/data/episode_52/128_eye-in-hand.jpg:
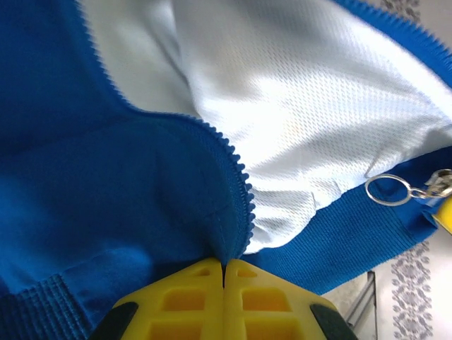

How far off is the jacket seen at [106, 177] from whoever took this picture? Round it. 10 centimeters
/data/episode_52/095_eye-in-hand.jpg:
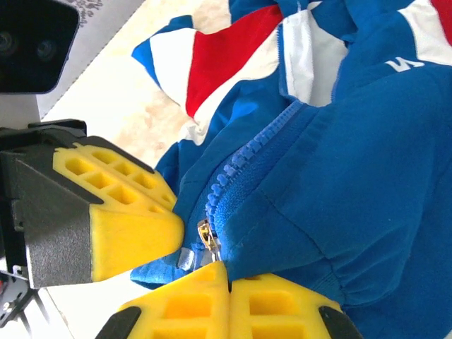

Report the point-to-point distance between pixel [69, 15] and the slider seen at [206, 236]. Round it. 11 centimeters
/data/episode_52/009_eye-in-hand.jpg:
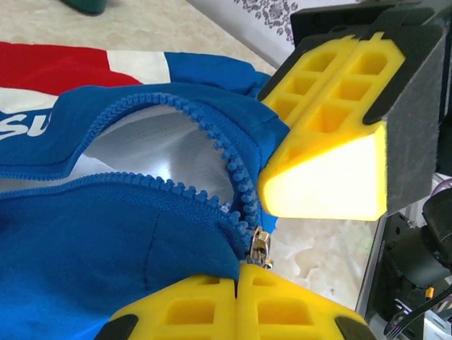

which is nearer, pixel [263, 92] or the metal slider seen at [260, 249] the metal slider seen at [260, 249]
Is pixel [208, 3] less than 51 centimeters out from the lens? no
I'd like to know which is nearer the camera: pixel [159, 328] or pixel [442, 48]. pixel [159, 328]
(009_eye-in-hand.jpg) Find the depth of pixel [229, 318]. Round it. 6 centimeters
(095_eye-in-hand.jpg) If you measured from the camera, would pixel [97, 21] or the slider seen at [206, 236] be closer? the slider seen at [206, 236]
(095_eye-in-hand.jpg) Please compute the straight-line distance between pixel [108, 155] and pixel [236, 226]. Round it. 8 centimeters
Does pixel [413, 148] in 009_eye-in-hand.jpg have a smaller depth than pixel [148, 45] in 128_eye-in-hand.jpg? yes
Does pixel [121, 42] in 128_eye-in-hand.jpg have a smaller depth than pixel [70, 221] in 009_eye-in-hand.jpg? no
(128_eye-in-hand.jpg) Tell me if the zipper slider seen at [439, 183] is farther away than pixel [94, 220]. yes
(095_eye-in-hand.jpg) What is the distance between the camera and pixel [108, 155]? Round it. 14 centimeters
